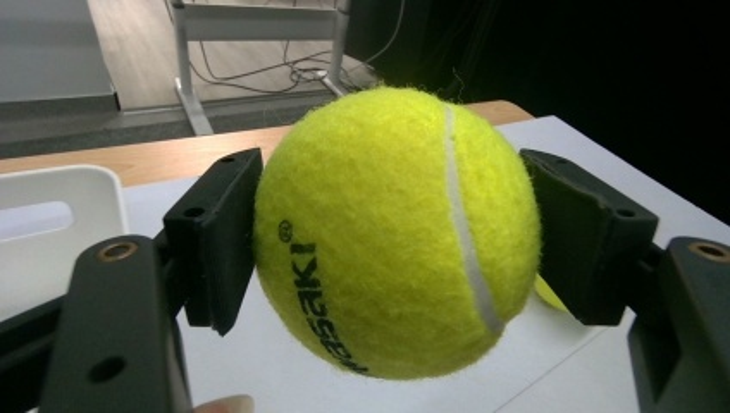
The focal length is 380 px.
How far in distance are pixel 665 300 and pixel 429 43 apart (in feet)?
6.491

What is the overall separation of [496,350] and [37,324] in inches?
11.38

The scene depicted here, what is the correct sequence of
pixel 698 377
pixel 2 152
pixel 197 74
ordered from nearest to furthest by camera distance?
pixel 698 377
pixel 2 152
pixel 197 74

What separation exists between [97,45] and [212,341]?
1.667 metres

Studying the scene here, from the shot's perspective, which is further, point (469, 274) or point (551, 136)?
point (551, 136)

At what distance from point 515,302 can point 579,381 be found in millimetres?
274

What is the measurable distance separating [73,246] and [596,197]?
0.929 feet

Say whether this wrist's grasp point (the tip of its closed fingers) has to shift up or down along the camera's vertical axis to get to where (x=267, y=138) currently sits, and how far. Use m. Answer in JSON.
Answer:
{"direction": "up", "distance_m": 0.083}

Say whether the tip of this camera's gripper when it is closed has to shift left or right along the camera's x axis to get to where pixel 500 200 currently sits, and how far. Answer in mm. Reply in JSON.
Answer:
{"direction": "right", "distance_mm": 19}

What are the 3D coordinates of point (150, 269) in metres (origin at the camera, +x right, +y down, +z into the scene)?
(-0.037, 0.011, 0.065)

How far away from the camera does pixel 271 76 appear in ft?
7.190

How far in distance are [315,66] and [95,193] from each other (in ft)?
7.851

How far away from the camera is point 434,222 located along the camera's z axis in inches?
2.38

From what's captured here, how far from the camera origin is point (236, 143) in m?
0.459

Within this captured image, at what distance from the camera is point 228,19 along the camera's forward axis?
64.53 inches

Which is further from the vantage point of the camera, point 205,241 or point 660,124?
point 660,124

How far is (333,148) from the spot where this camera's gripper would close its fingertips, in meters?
0.043

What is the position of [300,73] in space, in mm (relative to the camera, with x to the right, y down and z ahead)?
(-400, -827, 2306)

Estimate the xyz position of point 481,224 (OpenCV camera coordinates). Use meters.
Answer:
(0.019, 0.003, 0.062)

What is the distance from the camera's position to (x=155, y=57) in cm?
207.1

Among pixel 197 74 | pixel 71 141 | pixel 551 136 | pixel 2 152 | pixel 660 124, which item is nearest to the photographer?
pixel 551 136

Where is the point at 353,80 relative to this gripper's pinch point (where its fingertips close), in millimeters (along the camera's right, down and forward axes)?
(-76, -793, 2241)

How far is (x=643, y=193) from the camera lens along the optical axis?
0.525 meters

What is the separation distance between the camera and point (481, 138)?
7.0cm

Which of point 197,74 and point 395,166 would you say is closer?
point 395,166

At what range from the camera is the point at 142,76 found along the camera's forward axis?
1.890m

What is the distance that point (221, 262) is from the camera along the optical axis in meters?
0.075
